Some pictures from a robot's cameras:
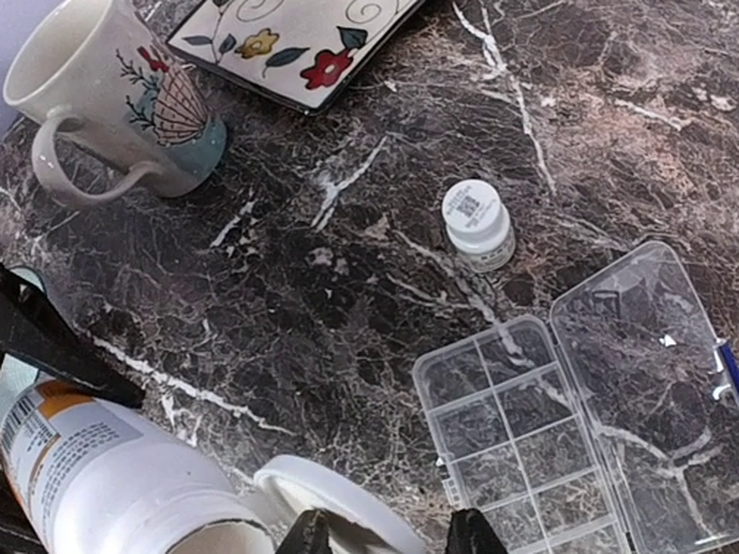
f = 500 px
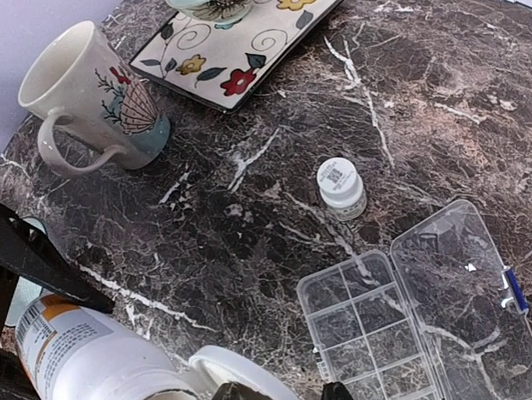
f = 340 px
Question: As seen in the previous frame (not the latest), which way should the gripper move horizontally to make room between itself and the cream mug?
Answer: Right

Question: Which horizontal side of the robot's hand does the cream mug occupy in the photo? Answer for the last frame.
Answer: Left

